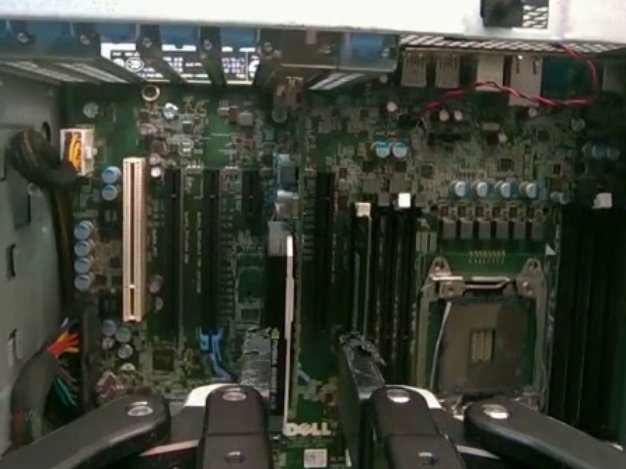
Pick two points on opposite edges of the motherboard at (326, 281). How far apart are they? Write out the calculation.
Real size ≈ 26.8 cm
Edges: (88, 307), (559, 257)
Size in pixels = √((559 − 88)² + (307 − 257)²) = 474 px
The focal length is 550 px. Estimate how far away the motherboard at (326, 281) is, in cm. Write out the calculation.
Depth = focal length × real size ÷ size in pixels = 550 × 26.8 ÷ 474 = 31.1 cm
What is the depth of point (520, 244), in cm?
31.8
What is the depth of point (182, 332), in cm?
30.7
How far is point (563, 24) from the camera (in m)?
0.15
